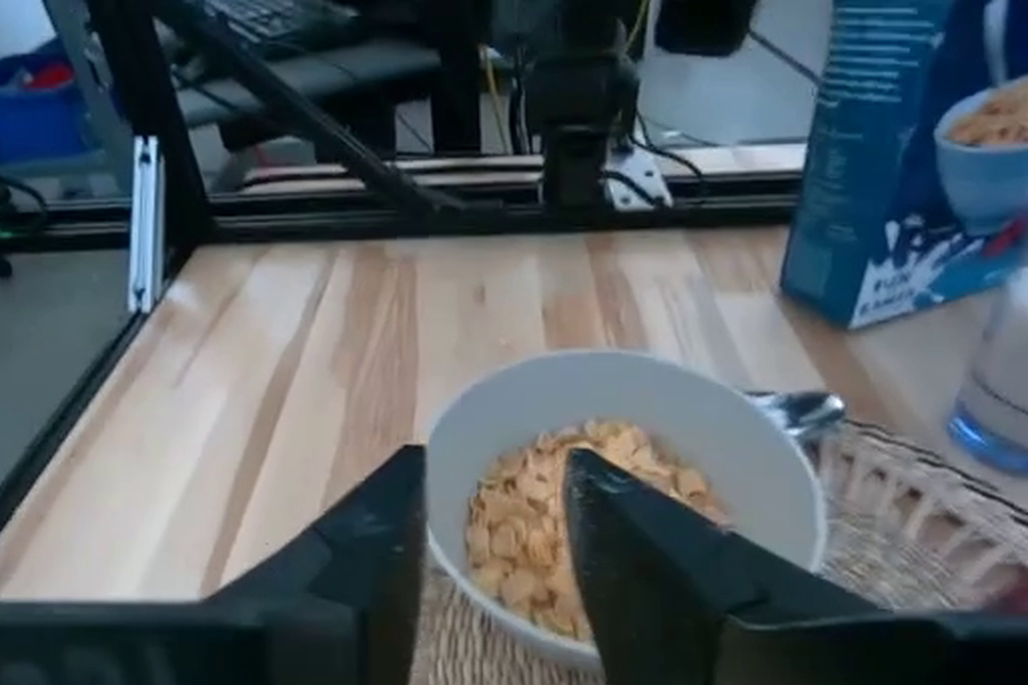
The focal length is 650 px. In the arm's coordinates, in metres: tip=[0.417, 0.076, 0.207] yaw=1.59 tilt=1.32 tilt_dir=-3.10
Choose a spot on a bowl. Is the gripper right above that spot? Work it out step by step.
Bowl: pixel (682, 413)
Going straight down, the gripper lands: below the image
Offset right in the image ~ 0.105 m
Offset up in the image ~ 0.189 m
Image right, in the arm's axes = (cos(yaw), sin(yaw)) = (cos(1.59), sin(1.59)) = (-0.019, 1.000)
Image up, in the arm's axes = (-sin(yaw), cos(yaw)) = (-1.000, -0.019)
Move = offset right * image right + offset up * image up = 0.105 * (-0.019, 1.000) + 0.189 * (-1.000, -0.019) = (-0.191, 0.101) m
Target = tip + move = (0.417, 0.076) + (-0.191, 0.101) = (0.226, 0.177) m
Distance to move = sqrt((-0.191)**2 + 0.101**2) = 0.216 m
Lined up (within 0.02 m)? 0.216 >= 0.02, so no
